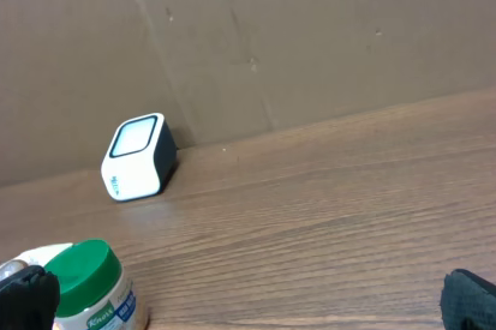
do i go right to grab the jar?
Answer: no
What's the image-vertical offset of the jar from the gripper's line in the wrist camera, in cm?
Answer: Offset is 17.9 centimetres down.
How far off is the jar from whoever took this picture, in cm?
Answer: Its depth is about 30.7 centimetres.
